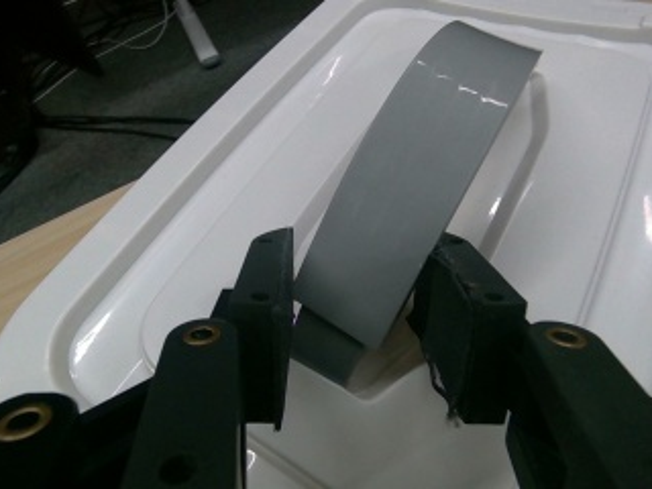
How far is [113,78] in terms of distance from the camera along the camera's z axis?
158.4cm

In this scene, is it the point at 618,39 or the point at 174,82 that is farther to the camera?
the point at 174,82

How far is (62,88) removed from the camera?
5.256ft

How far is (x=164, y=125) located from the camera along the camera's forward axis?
4.560 feet

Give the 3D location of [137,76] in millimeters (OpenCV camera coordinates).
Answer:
(-677, -604, 1572)

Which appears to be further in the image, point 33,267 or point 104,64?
point 104,64

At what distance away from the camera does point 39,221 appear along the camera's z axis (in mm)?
1232

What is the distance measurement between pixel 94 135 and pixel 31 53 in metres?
0.656

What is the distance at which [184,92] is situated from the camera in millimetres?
1474

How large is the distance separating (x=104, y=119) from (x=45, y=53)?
321 millimetres

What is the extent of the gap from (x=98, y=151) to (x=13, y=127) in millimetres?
269

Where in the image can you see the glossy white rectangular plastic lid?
[602,204]

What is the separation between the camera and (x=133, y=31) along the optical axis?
1752 millimetres

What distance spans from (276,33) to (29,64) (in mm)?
981

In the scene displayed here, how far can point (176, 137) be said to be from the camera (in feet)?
4.429

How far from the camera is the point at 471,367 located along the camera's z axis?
0.071 meters

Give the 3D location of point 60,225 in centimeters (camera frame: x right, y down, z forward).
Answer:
(-20.1, -1.5, 33.0)

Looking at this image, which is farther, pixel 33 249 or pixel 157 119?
pixel 157 119
